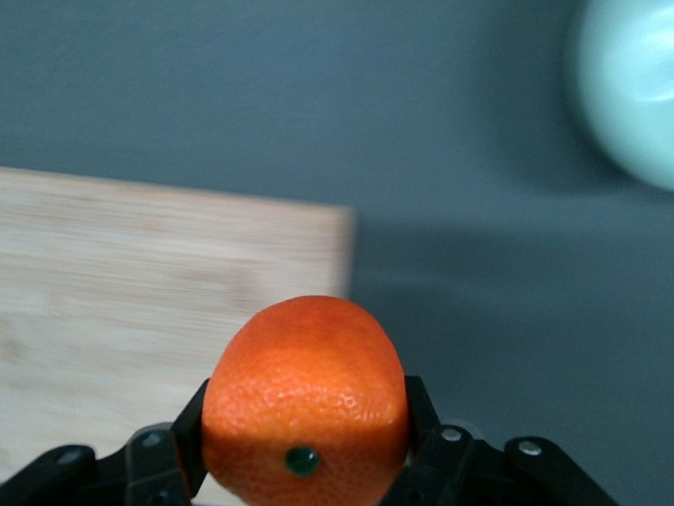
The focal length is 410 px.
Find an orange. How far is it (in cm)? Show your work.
Position in the image: (305, 416)
Endpoints: (203, 401), (405, 401)
Size in pixels = 405 - 203 = 202 px
Physical size ~ 6.3 cm
Depth = focal length * physical size / size in pixels = 410 * 6.3 / 202 = 12.8 cm
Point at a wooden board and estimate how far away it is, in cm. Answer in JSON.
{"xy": [130, 279], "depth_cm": 24.5}
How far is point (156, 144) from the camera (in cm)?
23.2
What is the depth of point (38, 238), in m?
0.239
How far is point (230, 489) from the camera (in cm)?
12.4
